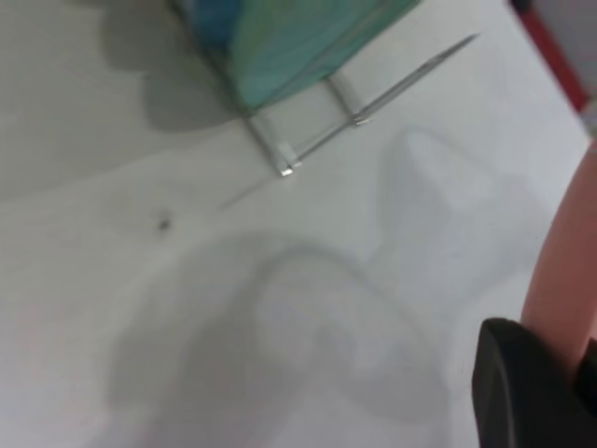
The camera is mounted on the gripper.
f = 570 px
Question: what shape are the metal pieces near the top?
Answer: thin, straight bars

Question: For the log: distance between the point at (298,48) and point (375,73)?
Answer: 5.8 inches

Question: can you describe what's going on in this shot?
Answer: it's a blurry view of a pale surface with soft shadows across it. near the top there's a metal wire frame with something teal and blue by it, and a bit of red shows in the top right corner. a pinkish shape and some black parts stick in from the right edge.

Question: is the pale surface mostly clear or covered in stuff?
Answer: it's mostly clear, with just shadows and a small dark spot in the open area.

